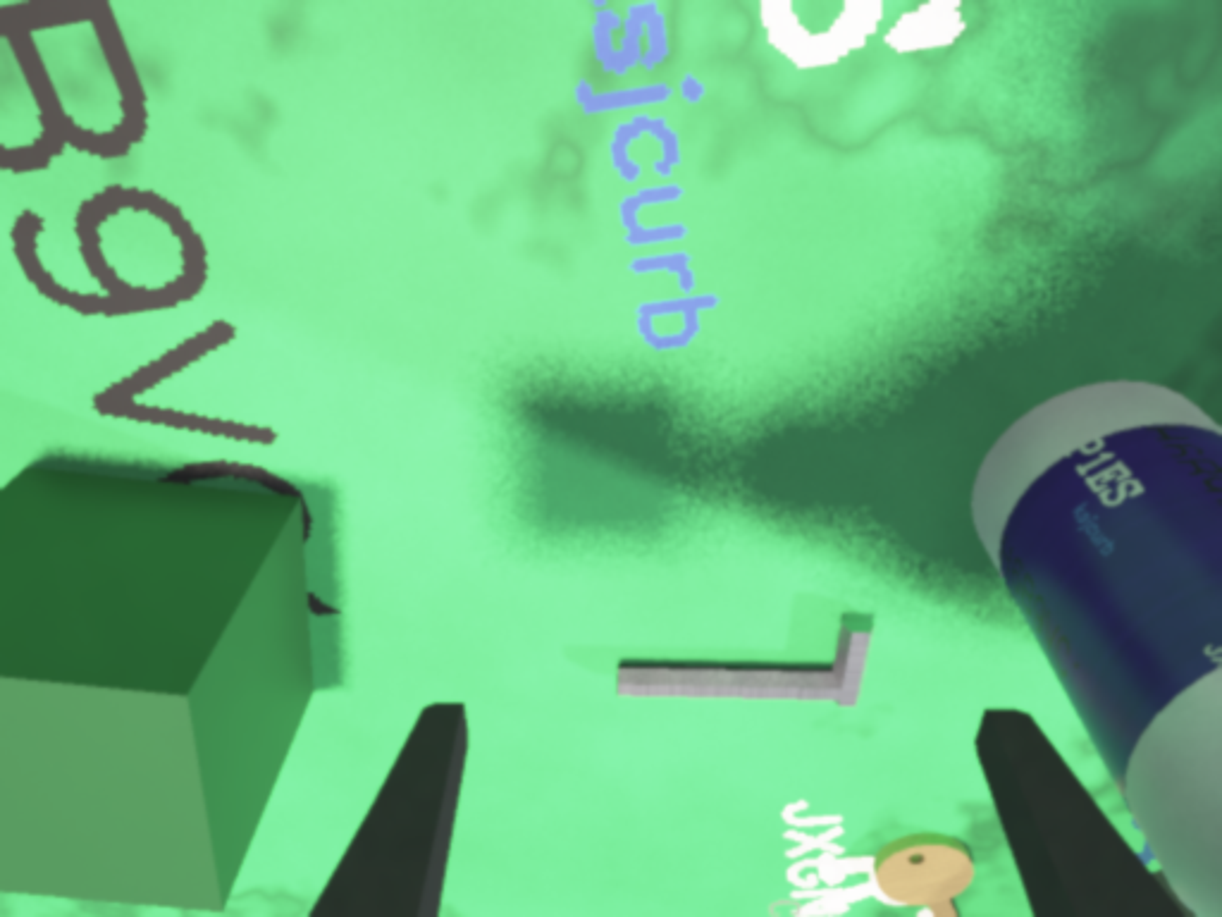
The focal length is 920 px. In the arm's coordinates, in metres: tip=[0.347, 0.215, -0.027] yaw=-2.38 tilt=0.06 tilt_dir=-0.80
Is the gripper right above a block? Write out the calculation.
Block: at (144, 684)
Where the gripper would land: (697, 493)
Offset right in the image ≈ -0.080 m
Offset up in the image ≈ -0.001 m
Image right, in the arm's axes = (cos(yaw), sin(yaw)) = (cos(-2.38), sin(-2.38)) = (-0.724, -0.690)
Image up, in the arm's axes = (-sin(yaw), cos(yaw)) = (0.690, -0.724)
Move = offset right · image right + offset up · image up = -0.080 · (-0.724, -0.690) + (-0.001) · (0.690, -0.724) = (0.057, 0.056) m
Goal = tip + move = (0.347, 0.215) + (0.057, 0.056) = (0.404, 0.271) m
Distance to move = √(0.057² + 0.056²) = 0.080 m
Lined up (within 0.02 m)? 0.080 ≥ 0.02, so no
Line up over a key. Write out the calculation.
Key: at (924, 870)
Where the gripper would land: (697, 493)
Offset right in the image ≈ 0.058 m
Offset up in the image ≈ -0.104 m
Image right, in the arm's axes = (cos(yaw), sin(yaw)) = (cos(-2.38), sin(-2.38)) = (-0.724, -0.690)
Image up, in the arm's axes = (-sin(yaw), cos(yaw)) = (0.690, -0.724)
Move = offset right · image right + offset up · image up = 0.058 · (-0.724, -0.690) + (-0.104) · (0.690, -0.724) = (-0.114, 0.035) m
Goal = tip + move = (0.347, 0.215) + (-0.114, 0.035) = (0.233, 0.250) m
Distance to move = √((-0.114)² + 0.035²) = 0.119 m
Lined up to begin with (within 0.02 m)? 0.119 ≥ 0.02, so no
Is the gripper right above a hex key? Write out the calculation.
Hex key: at (760, 679)
Where the gripper would land: (697, 493)
Offset right in the image ≈ 0.014 m
Offset up in the image ≈ -0.043 m
Image right, in the arm's axes = (cos(yaw), sin(yaw)) = (cos(-2.38), sin(-2.38)) = (-0.724, -0.690)
Image up, in the arm's axes = (-sin(yaw), cos(yaw)) = (0.690, -0.724)
Move = offset right · image right + offset up · image up = 0.014 · (-0.724, -0.690) + (-0.043) · (0.690, -0.724) = (-0.040, 0.021) m
Goal = tip + move = (0.347, 0.215) + (-0.040, 0.021) = (0.307, 0.236) m
Distance to move = √((-0.040)² + 0.021²) = 0.045 m
Lined up (within 0.02 m)? 0.045 ≥ 0.02, so no
